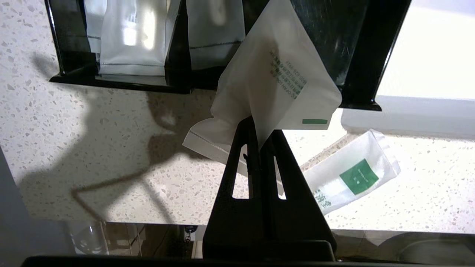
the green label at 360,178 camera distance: 229 millimeters
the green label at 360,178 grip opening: 27 millimeters
